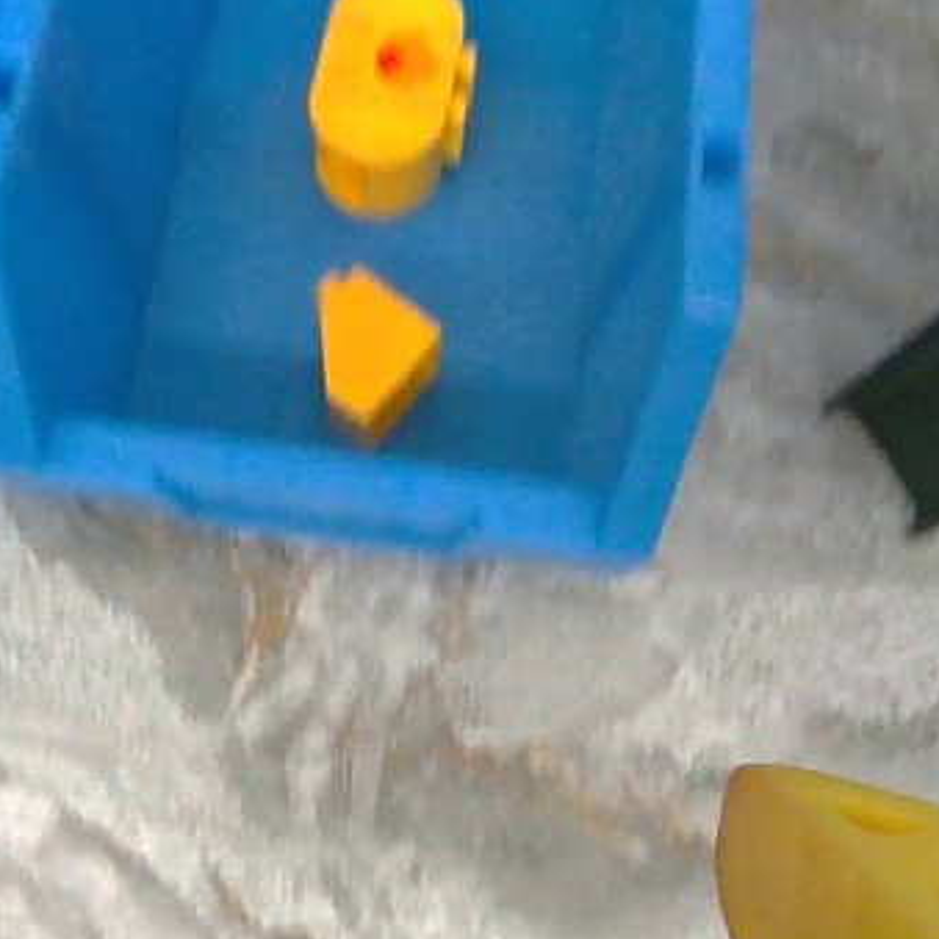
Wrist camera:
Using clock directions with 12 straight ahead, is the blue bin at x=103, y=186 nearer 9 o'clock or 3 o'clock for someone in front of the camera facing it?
3 o'clock.

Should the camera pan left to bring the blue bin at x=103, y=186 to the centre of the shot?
Yes.

